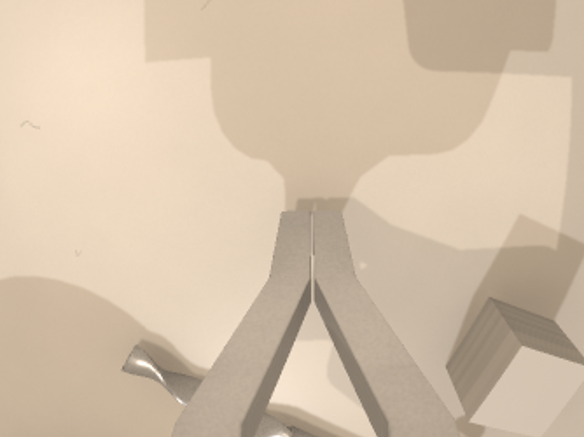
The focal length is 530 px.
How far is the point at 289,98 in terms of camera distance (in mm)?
122

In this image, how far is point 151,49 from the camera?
118mm

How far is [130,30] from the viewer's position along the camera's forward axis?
0.381ft

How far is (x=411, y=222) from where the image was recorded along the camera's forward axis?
13.3 centimetres

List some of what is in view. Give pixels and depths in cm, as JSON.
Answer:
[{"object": "block", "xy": [514, 369], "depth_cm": 11.9}]

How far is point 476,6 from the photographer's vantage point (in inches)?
4.46

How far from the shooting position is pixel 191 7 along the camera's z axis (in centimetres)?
11.4

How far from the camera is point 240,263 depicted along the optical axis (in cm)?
13.7

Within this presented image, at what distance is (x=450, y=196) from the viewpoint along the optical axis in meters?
0.13
